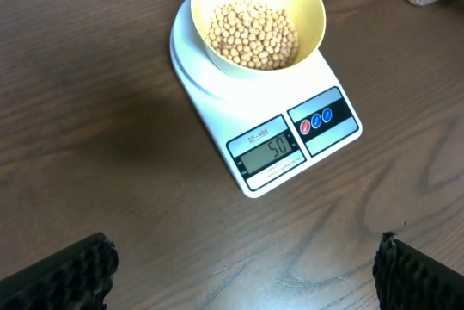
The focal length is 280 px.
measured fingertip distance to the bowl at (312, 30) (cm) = 24
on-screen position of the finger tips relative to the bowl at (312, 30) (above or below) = below
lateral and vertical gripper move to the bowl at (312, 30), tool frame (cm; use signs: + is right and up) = [+6, +6]
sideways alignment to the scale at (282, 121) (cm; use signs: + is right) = +3
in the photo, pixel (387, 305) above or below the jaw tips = below
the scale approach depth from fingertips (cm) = 20
